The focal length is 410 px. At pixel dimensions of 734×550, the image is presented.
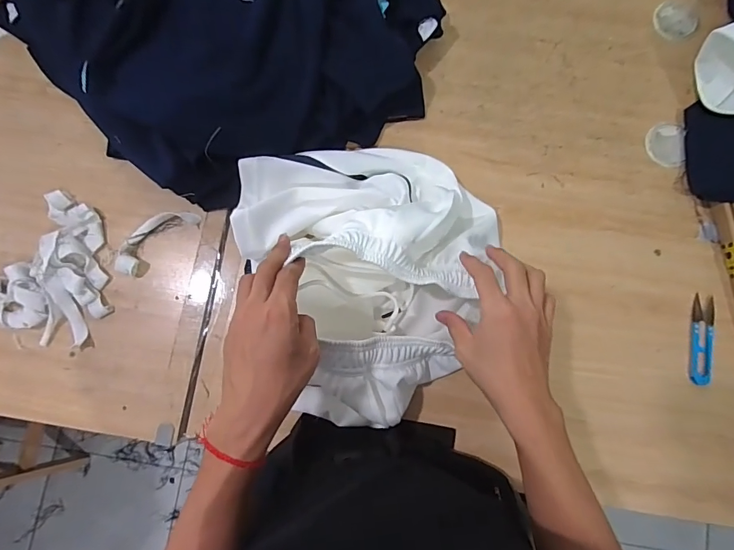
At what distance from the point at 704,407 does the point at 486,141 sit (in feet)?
1.52

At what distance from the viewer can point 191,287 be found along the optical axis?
56.5cm

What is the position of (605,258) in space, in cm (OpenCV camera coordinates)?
(32.8, -2.2, 56.9)

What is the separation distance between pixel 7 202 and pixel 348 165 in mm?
487

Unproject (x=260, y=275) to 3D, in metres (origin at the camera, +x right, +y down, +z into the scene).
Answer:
(-0.101, 0.001, 0.394)

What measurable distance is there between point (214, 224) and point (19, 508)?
1.41 m

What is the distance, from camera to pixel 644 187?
0.59m

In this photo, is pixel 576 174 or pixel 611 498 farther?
pixel 576 174

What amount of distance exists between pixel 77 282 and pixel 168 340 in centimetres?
13.8

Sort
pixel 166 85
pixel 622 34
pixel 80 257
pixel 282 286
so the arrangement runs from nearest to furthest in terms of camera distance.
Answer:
pixel 282 286
pixel 166 85
pixel 80 257
pixel 622 34

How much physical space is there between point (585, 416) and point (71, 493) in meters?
1.54

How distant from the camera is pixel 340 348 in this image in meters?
0.45

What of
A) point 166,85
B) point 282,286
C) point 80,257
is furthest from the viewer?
point 80,257

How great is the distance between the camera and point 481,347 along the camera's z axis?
0.40m

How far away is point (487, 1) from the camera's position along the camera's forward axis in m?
0.63

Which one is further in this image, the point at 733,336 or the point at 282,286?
the point at 733,336

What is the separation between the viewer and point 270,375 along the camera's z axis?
0.34 meters

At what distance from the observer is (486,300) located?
16.09 inches

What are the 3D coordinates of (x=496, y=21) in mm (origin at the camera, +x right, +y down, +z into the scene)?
(197, -385, 628)

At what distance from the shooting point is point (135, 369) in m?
0.55

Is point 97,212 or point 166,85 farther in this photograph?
point 97,212

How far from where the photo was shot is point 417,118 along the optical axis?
0.60 meters

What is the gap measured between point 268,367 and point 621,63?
66.6cm
